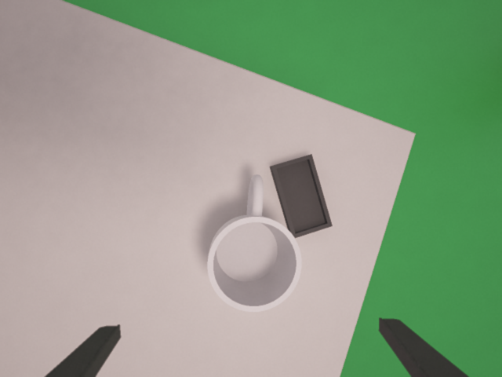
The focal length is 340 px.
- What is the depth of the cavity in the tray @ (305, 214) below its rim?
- 0.008 m
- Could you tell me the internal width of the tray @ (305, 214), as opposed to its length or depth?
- 0.038 m
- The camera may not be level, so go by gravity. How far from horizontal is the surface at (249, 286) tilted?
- 83°
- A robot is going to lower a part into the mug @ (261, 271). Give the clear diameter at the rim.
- 0.077 m
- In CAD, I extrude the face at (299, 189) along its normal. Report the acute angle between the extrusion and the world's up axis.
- 0°
